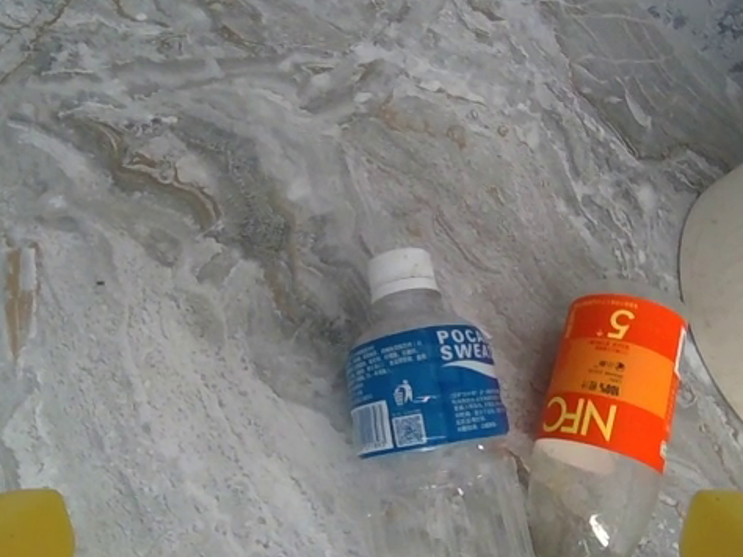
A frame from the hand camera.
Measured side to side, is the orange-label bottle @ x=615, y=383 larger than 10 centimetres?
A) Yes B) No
B
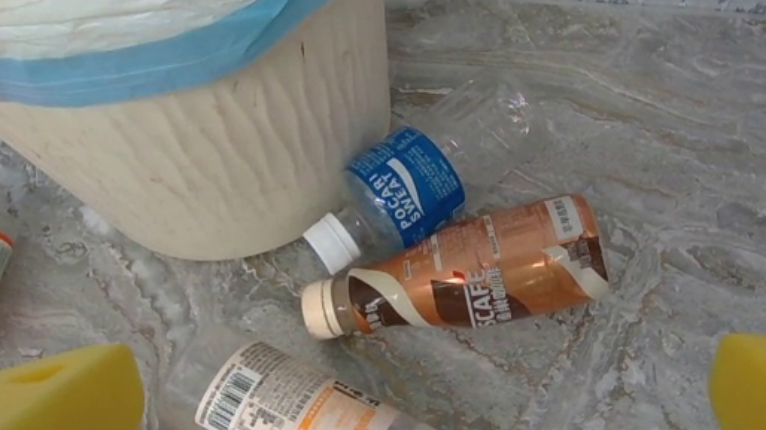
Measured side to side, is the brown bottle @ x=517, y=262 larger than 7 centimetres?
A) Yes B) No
B
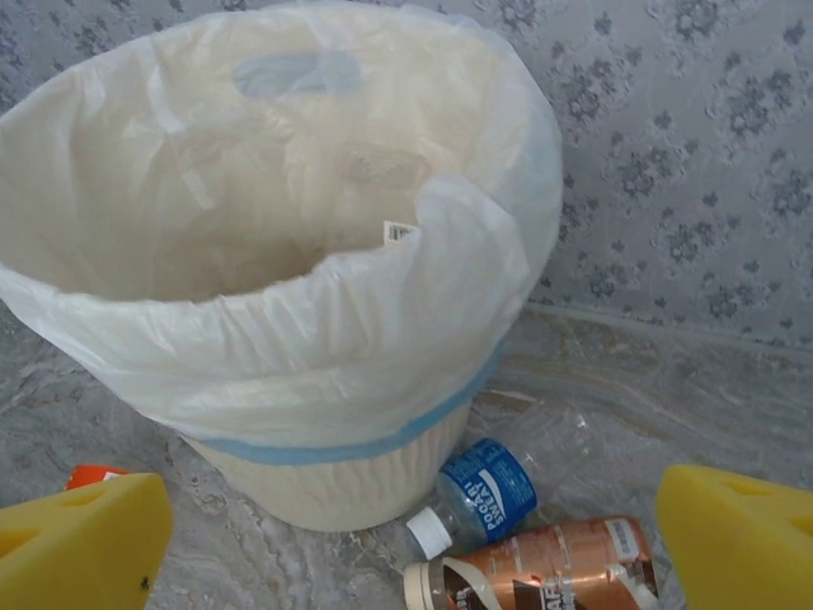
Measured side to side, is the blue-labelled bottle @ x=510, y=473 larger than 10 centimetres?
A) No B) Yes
A
